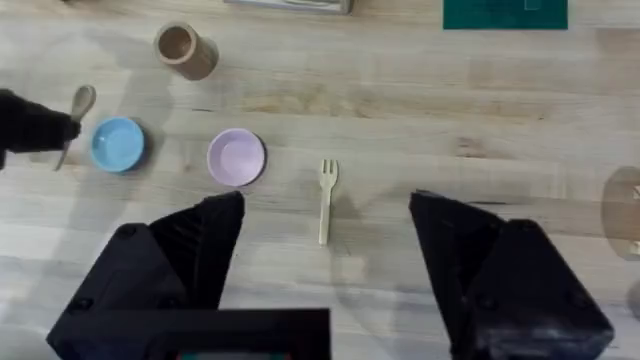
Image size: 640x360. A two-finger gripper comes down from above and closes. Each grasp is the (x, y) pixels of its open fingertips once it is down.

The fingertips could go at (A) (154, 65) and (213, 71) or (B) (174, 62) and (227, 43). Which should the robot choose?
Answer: A

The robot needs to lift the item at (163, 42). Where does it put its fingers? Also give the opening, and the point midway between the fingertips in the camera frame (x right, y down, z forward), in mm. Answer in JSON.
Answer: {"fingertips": [[166, 75], [206, 32]], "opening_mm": 80, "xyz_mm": [-187, -165, 498]}

